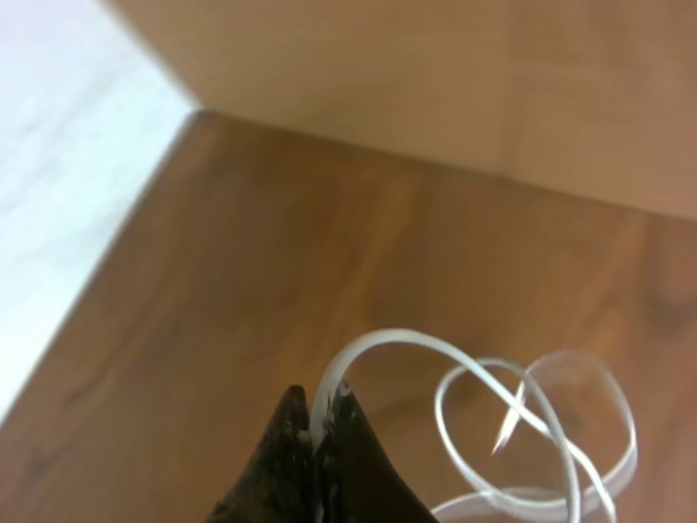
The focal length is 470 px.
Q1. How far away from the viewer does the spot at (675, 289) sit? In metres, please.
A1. 0.392 m.

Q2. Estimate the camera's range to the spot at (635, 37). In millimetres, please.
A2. 275 mm.

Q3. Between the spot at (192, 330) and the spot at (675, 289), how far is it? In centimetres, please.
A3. 43.7 cm.

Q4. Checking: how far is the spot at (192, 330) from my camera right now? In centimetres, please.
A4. 49.1 cm.

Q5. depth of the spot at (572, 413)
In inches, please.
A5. 14.8 in.

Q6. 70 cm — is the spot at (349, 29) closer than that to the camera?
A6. Yep.

